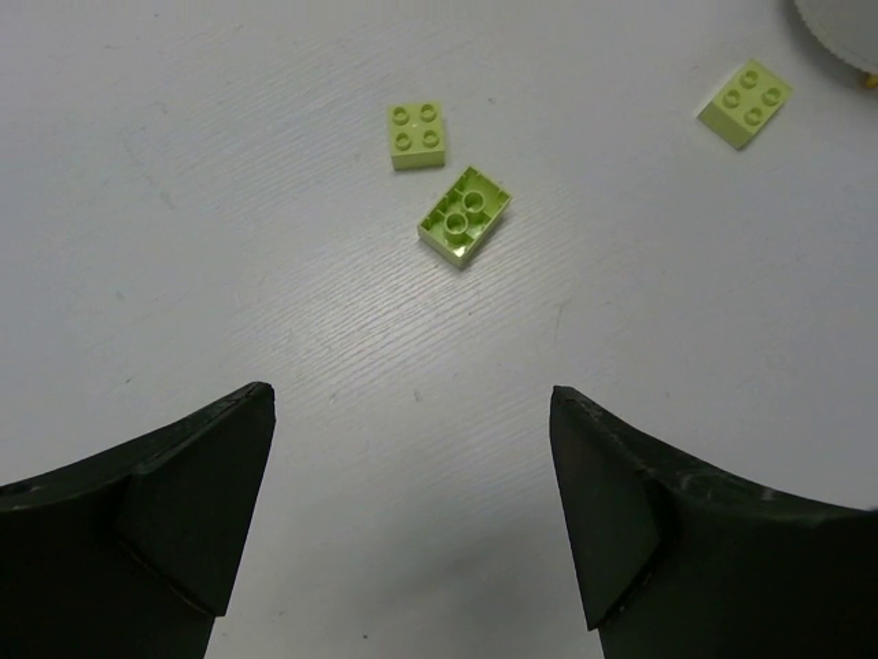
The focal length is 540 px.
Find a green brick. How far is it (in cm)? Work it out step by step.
Pixel: (755, 95)
Endpoints: (726, 86), (766, 123)
Apparent size = sqrt((766 - 726)^2 + (123 - 86)^2) = 54 px
Physical size: about 3.1 cm
Distance from the camera = focal length * physical size / apparent size = 540 * 3.1 / 54 = 31.0 cm
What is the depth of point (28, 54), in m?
0.346
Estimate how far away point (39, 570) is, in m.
0.061
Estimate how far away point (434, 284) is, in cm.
32.1
